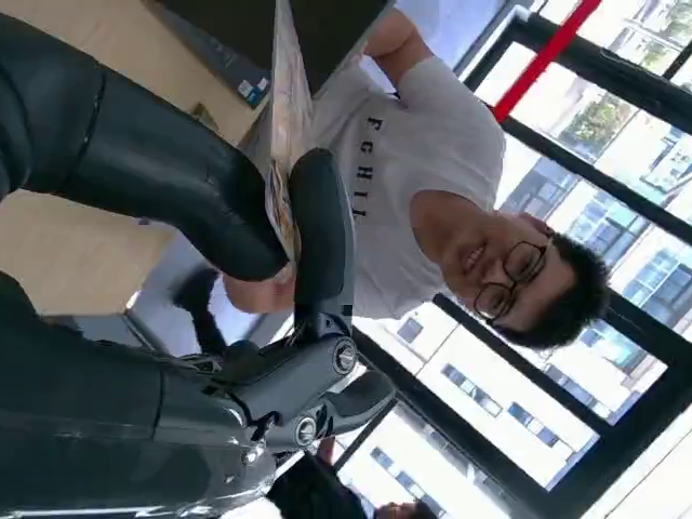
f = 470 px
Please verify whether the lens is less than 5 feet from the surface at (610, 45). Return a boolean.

False

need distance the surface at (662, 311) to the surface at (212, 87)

Around 10.9 feet.

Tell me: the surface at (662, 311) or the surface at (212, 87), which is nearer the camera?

The surface at (212, 87).

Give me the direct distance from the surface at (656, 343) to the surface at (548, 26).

Around 7.2 feet.

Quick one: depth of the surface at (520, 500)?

Around 10.4 feet.

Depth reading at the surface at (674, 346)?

Around 9.8 feet.

